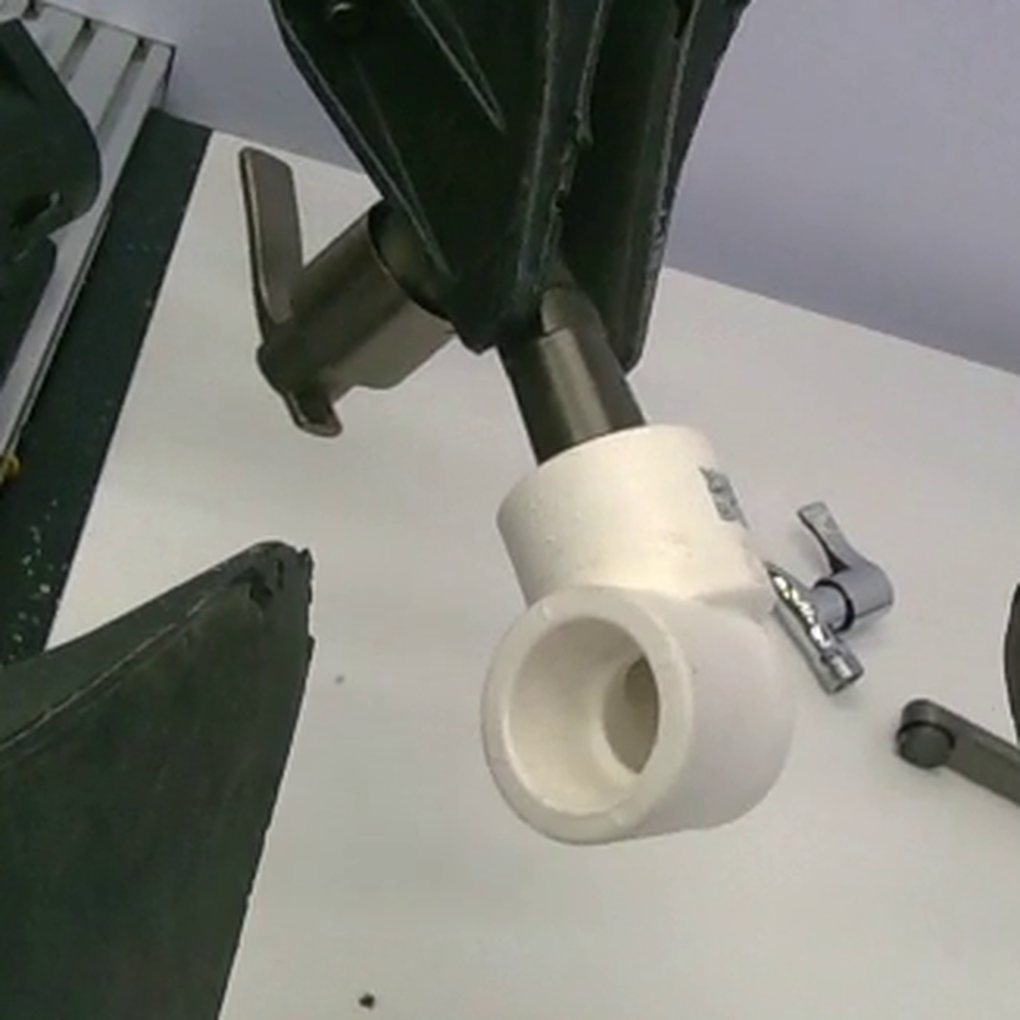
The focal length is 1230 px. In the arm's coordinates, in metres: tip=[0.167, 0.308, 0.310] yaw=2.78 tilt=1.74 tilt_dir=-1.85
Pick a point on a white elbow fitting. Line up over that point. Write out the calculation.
White elbow fitting: at (637, 709)
Where the gripper would land: (562, 713)
Offset right in the picture ~ 0.010 m
Offset up in the picture ~ 0.003 m
Picture right, in the arm's axes = (cos(yaw), sin(yaw)) = (cos(2.78), sin(2.78)) = (-0.935, 0.354)
Picture up, in the arm's axes = (-sin(yaw), cos(yaw)) = (-0.354, -0.935)
Move = offset right * picture right + offset up * picture up = 0.010 * (-0.935, 0.354) + 0.003 * (-0.354, -0.935) = (-0.010, 0.001) m
Goal = tip + move = (0.167, 0.308) + (-0.010, 0.001) = (0.157, 0.309) m
Distance to move = sqrt((-0.010)**2 + 0.001**2) = 0.010 m
Lined up to begin with (within 0.02 m)? 0.010 < 0.02, so yes
